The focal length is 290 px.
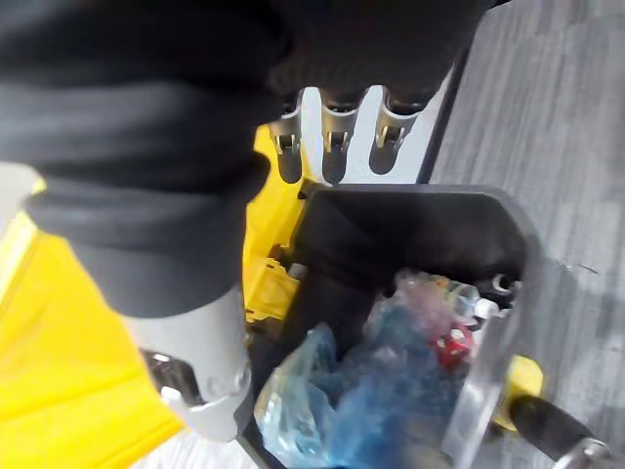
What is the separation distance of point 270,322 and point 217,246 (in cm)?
37.8

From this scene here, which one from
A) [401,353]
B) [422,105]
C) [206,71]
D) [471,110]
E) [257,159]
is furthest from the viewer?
[471,110]

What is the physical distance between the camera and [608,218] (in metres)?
0.51

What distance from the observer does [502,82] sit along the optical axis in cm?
77.0

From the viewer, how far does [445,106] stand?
842mm

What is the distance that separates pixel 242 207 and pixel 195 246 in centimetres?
1.3

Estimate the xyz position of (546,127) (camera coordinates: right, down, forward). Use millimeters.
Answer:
(533, -260, 651)

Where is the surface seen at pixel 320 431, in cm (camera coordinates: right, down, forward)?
(1.5, 18.1, 28.8)

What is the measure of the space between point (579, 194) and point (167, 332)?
2.462ft

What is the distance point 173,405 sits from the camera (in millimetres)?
78

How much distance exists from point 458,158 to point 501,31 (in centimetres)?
41.8

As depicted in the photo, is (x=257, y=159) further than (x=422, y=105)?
No

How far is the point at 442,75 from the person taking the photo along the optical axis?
8.2 cm

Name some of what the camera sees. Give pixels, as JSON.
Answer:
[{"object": "blue packed bag", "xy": [322, 402]}, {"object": "large trash can", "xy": [439, 200]}]

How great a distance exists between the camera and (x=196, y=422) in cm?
8.6

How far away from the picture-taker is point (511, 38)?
31.65 inches

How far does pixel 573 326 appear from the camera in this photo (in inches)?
19.25

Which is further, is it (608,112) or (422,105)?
(608,112)
